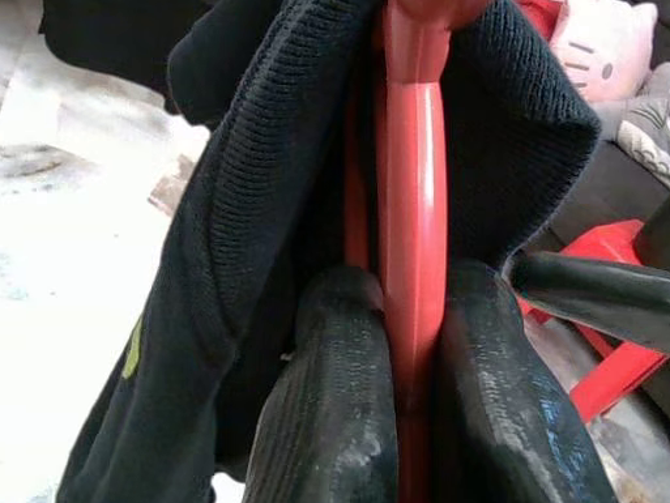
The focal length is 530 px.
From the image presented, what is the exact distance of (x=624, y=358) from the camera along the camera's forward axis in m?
0.989

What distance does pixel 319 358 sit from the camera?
0.067 m

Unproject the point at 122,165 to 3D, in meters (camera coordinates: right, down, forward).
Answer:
(-0.454, -0.184, 1.151)

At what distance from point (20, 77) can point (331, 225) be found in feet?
4.418

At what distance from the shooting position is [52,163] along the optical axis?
1.077 m

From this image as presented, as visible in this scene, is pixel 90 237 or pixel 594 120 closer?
pixel 594 120

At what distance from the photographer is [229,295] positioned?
0.310ft

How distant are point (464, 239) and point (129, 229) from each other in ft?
3.406

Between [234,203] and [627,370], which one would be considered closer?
[234,203]

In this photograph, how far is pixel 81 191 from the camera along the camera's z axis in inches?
41.82

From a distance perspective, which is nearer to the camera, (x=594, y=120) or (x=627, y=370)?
(x=594, y=120)

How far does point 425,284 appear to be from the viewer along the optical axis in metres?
0.073

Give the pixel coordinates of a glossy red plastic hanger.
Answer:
(412, 272)

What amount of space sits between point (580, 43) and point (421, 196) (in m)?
1.462

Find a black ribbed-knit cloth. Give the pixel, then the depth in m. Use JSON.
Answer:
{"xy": [257, 233], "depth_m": 0.091}

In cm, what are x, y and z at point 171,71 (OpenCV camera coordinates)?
(-6.0, -6.7, 19.8)

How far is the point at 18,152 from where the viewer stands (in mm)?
1062

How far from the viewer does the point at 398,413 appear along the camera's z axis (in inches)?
2.93

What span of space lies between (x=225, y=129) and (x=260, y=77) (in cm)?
1.1
